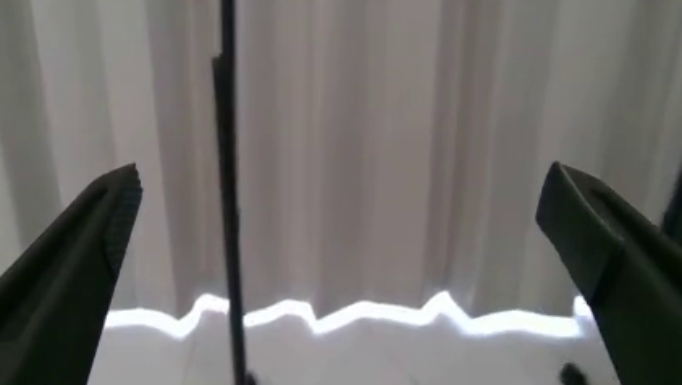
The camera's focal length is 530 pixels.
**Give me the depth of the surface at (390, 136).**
120.5 centimetres

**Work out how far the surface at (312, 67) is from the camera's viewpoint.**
112.8 centimetres

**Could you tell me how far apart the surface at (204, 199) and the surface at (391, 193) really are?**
45.1 centimetres

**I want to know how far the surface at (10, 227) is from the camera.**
123.3 centimetres

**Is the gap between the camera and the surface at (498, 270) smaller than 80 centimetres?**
no

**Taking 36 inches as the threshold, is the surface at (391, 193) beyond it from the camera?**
yes

